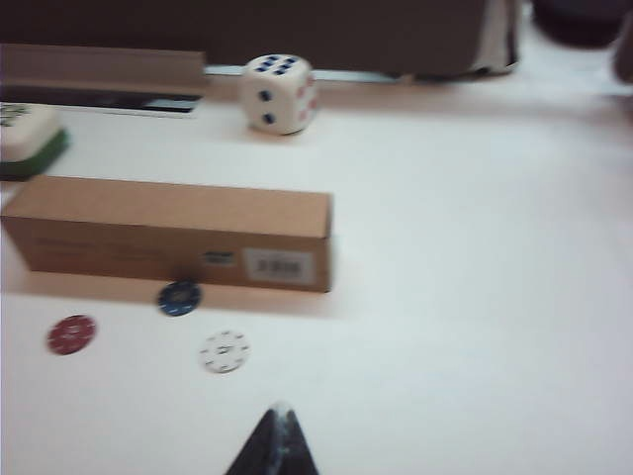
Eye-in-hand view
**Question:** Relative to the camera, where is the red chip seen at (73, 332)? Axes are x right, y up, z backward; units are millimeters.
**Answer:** (-208, -80, -379)

